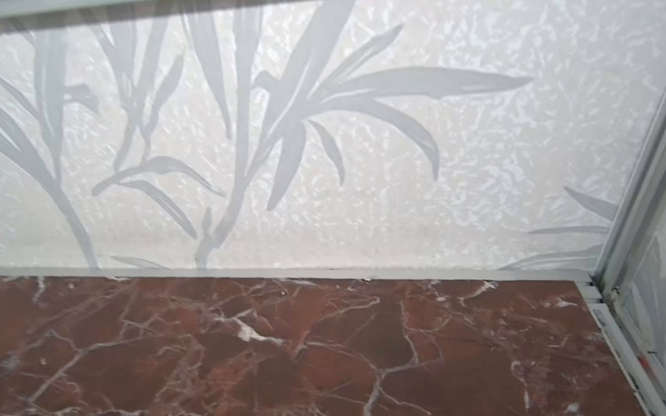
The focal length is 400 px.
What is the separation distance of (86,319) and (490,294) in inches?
22.77

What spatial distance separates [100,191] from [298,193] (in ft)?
1.022

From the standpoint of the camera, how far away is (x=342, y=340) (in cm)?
50.8

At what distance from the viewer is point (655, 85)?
480 mm

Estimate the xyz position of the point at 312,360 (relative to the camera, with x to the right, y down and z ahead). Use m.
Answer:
(-0.028, 0.178, 0.486)

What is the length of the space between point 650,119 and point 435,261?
0.295 metres

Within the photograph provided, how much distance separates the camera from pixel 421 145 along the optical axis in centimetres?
53.3

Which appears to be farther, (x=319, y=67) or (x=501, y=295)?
(x=501, y=295)

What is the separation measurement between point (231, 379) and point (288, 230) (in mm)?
225

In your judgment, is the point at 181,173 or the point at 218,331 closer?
the point at 218,331

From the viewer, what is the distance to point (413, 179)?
55.9 centimetres

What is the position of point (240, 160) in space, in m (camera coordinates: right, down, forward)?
(-0.133, -0.060, 0.558)

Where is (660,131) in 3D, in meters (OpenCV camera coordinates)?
(0.359, -0.078, 0.489)

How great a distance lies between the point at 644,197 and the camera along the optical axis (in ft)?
1.717

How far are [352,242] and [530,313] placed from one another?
9.81 inches

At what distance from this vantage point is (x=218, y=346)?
0.509m

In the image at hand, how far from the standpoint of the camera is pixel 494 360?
1.567 ft

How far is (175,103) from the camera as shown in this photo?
51.8 centimetres

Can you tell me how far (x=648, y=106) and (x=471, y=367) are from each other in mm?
339

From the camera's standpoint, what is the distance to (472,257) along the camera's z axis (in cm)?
61.9

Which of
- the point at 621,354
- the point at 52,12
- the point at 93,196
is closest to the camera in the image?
the point at 52,12

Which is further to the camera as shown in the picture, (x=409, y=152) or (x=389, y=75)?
(x=409, y=152)

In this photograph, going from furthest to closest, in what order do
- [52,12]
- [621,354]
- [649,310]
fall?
[649,310]
[621,354]
[52,12]
